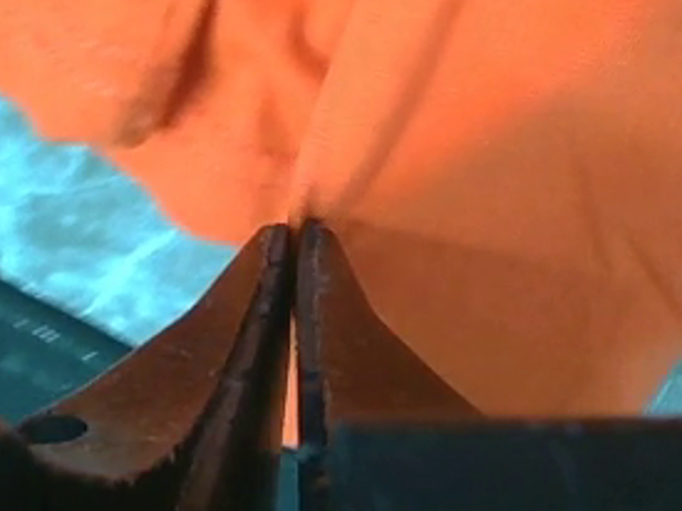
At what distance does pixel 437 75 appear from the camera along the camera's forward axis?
0.483ft

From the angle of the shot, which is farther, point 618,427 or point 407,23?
point 407,23

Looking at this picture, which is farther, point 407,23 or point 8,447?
point 407,23

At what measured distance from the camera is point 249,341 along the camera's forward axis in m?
0.10

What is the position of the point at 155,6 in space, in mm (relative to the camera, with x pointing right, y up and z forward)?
(-29, 39, 149)

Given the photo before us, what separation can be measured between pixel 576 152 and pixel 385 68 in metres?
0.03

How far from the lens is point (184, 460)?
0.226 ft

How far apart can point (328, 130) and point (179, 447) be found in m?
0.09

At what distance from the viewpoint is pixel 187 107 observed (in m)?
0.16

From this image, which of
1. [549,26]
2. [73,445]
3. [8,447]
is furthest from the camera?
[549,26]

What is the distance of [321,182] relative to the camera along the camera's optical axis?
15.9 cm

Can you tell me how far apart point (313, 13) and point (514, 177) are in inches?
1.59

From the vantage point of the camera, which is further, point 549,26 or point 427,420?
point 549,26

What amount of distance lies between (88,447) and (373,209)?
0.10 metres

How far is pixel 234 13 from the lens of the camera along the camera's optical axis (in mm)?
150

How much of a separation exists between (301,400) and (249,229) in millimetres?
89

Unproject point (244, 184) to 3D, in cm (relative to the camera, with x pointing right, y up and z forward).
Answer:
(-1.7, 1.2, 16.6)

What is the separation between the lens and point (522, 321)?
0.16 meters

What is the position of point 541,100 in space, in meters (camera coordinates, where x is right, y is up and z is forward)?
(0.030, 0.023, 0.145)

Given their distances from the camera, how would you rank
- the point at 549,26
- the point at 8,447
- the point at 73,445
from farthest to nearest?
the point at 549,26
the point at 73,445
the point at 8,447

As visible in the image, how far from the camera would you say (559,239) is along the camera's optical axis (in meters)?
0.16

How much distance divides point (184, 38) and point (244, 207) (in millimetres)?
32

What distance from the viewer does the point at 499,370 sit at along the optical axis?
168 mm
